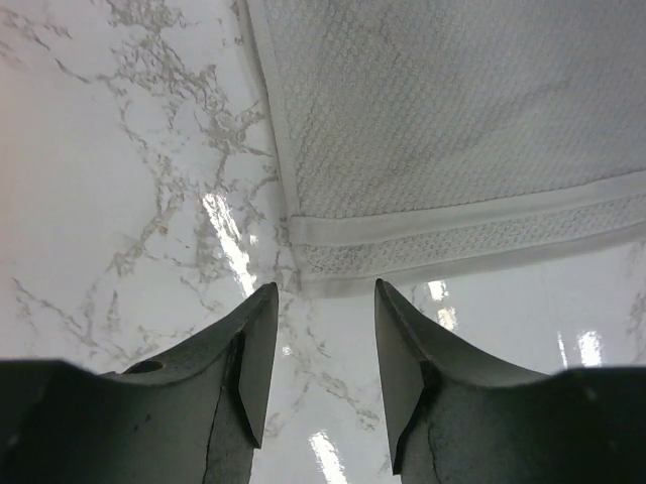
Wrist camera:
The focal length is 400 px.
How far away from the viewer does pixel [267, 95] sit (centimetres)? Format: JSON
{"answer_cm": 20.4}
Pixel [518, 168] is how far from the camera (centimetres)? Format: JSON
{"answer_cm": 22.6}
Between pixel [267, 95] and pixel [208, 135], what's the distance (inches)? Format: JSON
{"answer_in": 1.5}
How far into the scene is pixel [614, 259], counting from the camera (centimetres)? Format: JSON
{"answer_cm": 24.6}
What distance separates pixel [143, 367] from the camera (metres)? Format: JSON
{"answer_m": 0.075}
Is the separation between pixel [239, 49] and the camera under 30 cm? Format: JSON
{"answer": true}
